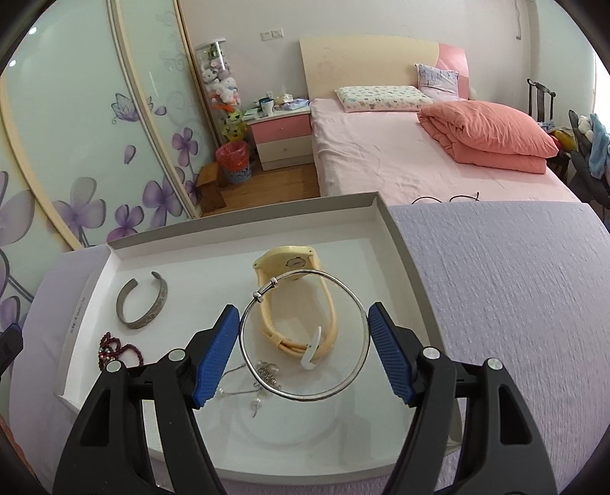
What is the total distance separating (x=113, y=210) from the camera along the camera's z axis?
79.0cm

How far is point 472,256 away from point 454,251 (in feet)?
0.066

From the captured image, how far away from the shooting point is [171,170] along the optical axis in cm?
122.1

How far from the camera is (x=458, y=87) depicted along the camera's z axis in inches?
53.69

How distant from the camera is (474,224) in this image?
202 millimetres

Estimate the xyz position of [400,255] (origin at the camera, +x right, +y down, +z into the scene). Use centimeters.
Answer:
(7.1, 0.6, 16.5)

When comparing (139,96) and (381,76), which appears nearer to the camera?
(139,96)

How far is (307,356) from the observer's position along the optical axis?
0.124m

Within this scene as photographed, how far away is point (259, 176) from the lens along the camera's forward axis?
1782mm

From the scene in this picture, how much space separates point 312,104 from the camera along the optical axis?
154.7 centimetres

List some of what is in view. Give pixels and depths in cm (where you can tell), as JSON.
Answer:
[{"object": "silver bangle", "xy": [305, 335]}, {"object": "yellow watch", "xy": [296, 301], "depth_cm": 17.6}, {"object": "red bead strand", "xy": [114, 348]}, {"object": "cuff bracelet", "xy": [143, 301]}, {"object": "tray", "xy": [244, 213], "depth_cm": 21.6}]

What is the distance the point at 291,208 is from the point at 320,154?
0.952m

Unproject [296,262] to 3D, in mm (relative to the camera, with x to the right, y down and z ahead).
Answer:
(-6, 11, 165)

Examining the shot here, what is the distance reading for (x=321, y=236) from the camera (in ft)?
0.708

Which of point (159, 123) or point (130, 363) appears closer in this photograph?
point (130, 363)

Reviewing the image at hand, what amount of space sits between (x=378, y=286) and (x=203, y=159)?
1.877m

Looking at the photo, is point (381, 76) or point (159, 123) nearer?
point (159, 123)

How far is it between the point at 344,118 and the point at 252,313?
141.2 cm
